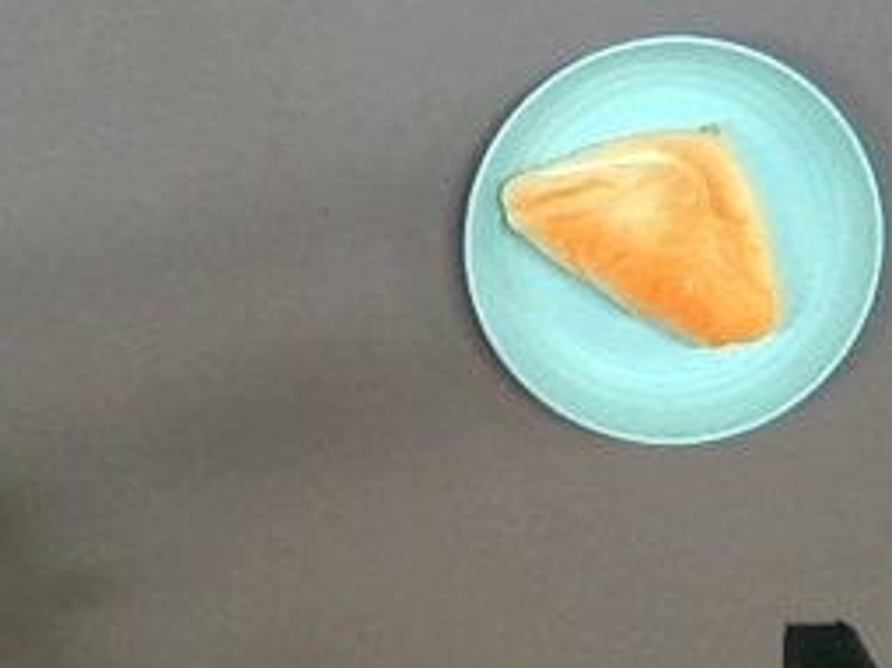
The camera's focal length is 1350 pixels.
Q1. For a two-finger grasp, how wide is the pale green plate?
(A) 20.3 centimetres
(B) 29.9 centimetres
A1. (A) 20.3 centimetres

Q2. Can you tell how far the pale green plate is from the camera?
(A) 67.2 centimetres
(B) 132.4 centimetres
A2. (A) 67.2 centimetres

